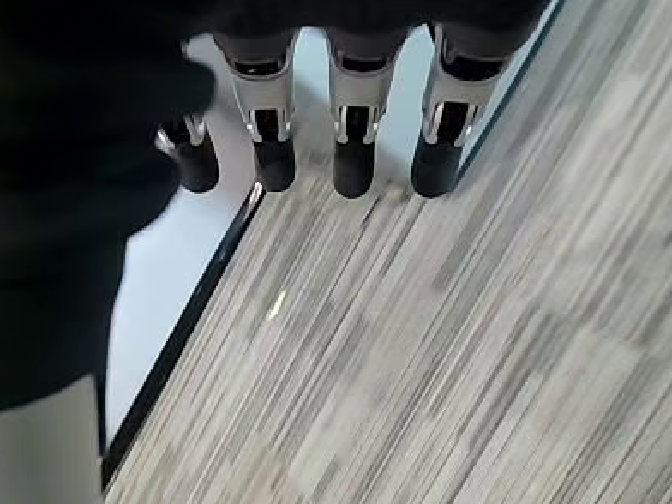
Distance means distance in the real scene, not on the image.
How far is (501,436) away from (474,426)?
1.57 inches

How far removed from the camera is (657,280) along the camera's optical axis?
2.171 feet

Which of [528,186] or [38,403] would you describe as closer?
[38,403]

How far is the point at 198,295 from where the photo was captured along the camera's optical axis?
4.201 ft

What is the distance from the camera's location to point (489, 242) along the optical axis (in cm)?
82.9

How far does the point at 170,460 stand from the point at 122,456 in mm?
216

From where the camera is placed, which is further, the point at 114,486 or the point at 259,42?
the point at 114,486

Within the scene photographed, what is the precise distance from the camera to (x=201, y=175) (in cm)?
16.6

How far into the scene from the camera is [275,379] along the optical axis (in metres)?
1.012

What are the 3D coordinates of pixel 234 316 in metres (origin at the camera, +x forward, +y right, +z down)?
(1.168, -0.225, 0.140)

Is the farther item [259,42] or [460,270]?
[460,270]

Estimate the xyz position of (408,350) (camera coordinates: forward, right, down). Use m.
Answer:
(0.836, 0.113, 0.153)

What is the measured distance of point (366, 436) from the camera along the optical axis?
32.57 inches

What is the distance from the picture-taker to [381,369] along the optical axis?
0.857m

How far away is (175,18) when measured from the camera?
0.059m

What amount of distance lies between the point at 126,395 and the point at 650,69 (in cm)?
120.7

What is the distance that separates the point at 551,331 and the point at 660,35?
0.426 metres

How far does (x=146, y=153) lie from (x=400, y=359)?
809 millimetres

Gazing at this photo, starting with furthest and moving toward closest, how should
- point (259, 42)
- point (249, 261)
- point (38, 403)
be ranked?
1. point (249, 261)
2. point (259, 42)
3. point (38, 403)

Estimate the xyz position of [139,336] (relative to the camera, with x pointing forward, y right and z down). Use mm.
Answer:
(1244, -465, 199)

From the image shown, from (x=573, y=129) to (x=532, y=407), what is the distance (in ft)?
1.310

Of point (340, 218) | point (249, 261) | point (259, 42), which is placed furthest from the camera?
point (249, 261)

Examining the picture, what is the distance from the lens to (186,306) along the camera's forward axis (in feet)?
4.190
